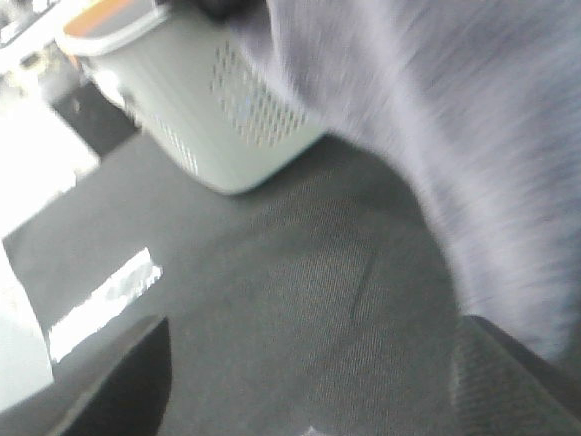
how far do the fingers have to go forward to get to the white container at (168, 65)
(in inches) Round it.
Around 15 inches.
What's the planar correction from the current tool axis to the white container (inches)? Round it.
Left: 5 inches, then up: 2 inches.
